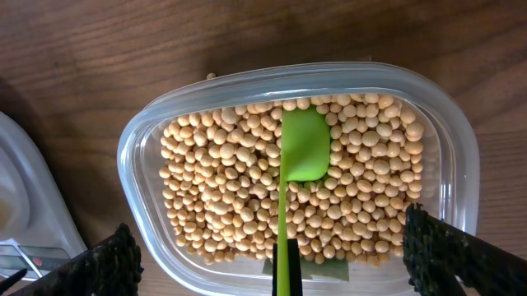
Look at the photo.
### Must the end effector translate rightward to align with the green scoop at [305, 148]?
yes

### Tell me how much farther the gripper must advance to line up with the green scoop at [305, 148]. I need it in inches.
Roughly 1.9 in ahead of the tips.

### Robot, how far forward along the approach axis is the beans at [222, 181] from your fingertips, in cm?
Roughly 5.2 cm ahead of the tips.

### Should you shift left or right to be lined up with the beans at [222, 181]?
Left, I think.

